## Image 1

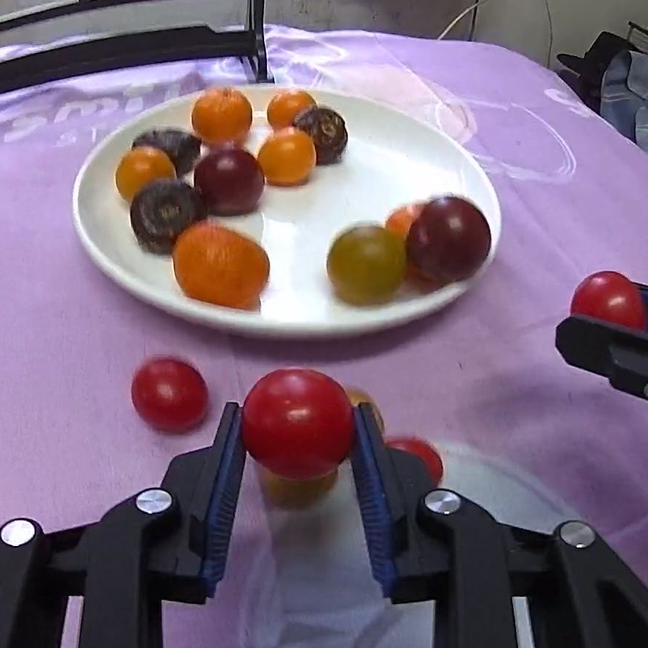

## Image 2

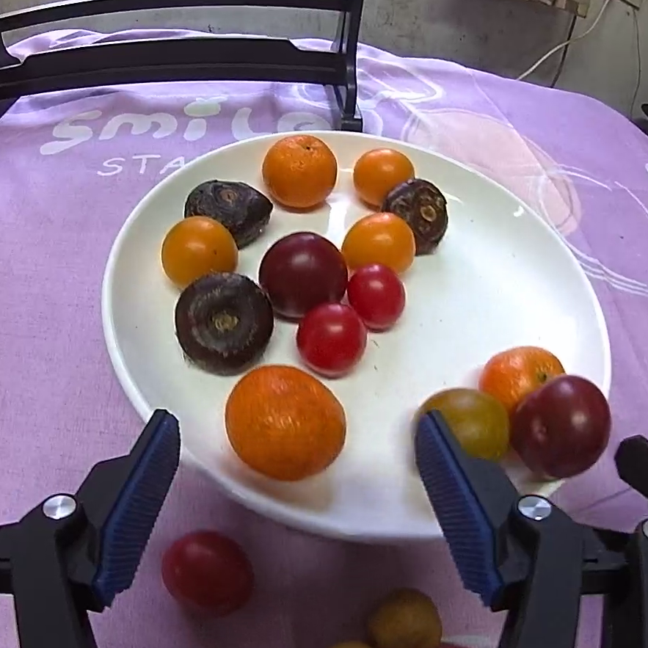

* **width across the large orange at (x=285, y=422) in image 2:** 1.7 in.
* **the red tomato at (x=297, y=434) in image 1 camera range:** 4.0 in.
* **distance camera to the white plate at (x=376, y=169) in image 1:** 12.3 in.
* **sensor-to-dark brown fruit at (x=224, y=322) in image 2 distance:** 7.4 in.
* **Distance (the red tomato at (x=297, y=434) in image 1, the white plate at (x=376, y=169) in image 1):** 10.0 in.
